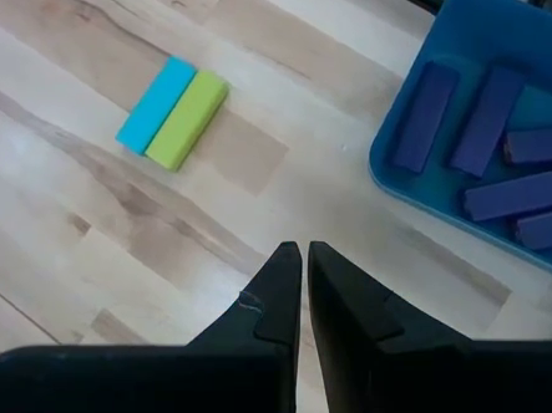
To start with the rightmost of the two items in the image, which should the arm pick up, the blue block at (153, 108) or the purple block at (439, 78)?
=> The purple block
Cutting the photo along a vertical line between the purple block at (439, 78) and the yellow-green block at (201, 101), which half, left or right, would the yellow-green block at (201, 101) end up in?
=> Left
